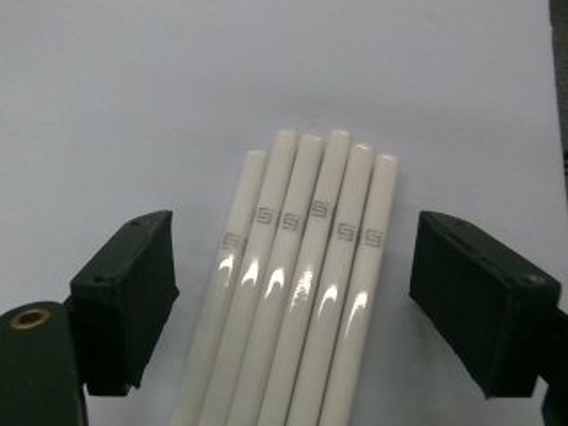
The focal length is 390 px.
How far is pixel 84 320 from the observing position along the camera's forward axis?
64mm

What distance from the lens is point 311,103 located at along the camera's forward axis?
5.46 inches

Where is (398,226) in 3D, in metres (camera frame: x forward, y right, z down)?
(0.118, 0.034, 0.004)

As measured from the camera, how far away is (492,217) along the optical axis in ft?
0.39

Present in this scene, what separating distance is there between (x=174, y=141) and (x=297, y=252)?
0.198 ft

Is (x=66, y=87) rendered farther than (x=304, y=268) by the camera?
Yes

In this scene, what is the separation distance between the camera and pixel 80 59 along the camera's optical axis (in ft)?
0.49

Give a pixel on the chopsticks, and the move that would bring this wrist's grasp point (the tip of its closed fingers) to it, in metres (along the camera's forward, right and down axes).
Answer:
(304, 265), offset (-0.005, 0.003, 0.008)

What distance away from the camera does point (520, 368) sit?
6.7 centimetres

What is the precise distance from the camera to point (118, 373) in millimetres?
66

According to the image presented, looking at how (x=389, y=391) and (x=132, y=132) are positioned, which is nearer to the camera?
(x=389, y=391)

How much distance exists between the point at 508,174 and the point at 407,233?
0.130 feet

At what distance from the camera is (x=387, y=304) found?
0.11m

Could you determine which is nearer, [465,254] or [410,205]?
[465,254]

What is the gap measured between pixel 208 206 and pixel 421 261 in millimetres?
65

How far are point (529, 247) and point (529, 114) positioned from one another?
0.05m

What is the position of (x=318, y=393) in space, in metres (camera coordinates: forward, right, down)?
(0.093, 0.008, 0.043)

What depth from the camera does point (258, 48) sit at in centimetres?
15.1
